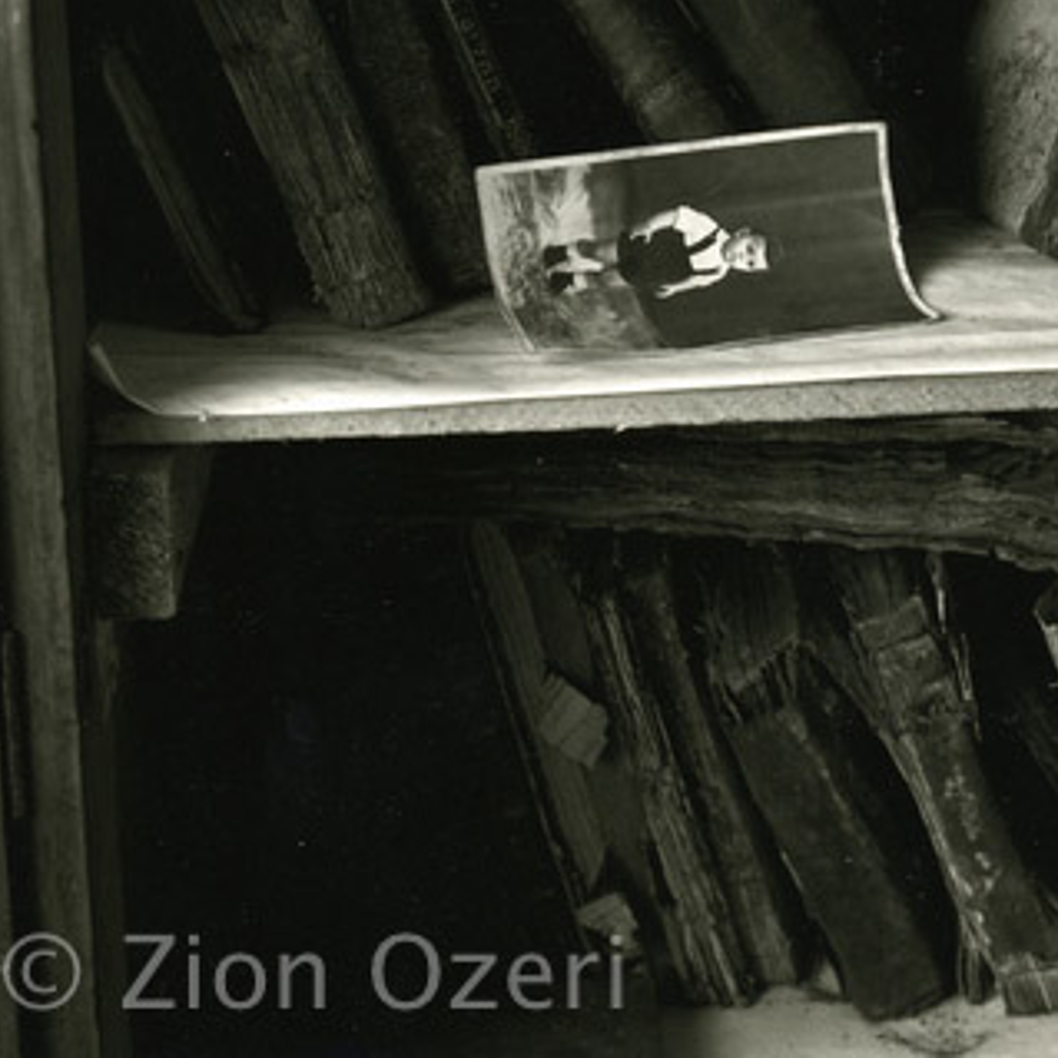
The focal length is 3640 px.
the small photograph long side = 0.15 m
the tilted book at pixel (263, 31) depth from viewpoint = 1.36 m
